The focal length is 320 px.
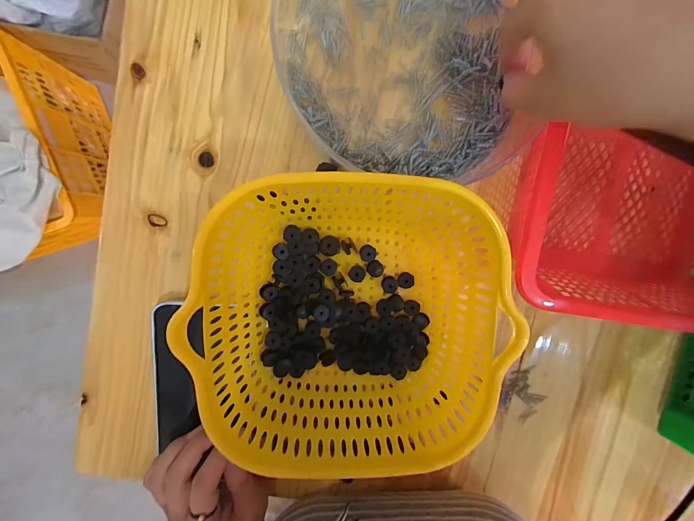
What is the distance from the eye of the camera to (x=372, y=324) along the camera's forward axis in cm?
27.4

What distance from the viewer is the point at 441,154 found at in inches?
10.13

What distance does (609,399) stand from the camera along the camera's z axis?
308mm

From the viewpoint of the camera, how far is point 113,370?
27.9cm

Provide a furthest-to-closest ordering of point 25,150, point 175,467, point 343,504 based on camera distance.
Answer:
1. point 25,150
2. point 343,504
3. point 175,467

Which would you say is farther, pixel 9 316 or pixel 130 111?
pixel 9 316

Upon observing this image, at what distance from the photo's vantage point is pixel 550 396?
30.5cm

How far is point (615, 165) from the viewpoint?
0.28 meters

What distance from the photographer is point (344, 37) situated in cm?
24.6

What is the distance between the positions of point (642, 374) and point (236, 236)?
38.9 cm

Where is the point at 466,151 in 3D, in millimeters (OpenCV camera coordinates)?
(97, -88, 259)

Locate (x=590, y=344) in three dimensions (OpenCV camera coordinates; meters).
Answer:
(0.228, 0.079, 0.301)

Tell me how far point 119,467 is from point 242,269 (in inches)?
9.00

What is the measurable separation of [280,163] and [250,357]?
0.523 ft

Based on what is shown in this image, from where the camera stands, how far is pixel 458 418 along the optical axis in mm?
232

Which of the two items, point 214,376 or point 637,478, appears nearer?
point 214,376

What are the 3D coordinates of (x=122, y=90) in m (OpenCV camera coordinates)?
(-0.174, -0.131, 0.248)

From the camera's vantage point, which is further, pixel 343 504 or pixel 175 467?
pixel 343 504

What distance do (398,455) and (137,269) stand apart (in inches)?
9.91

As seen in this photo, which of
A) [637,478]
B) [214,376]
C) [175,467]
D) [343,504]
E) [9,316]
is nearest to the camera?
[214,376]

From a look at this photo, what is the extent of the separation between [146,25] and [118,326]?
23.9 centimetres

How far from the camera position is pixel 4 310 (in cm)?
102.6

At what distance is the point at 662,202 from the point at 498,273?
20.9 cm
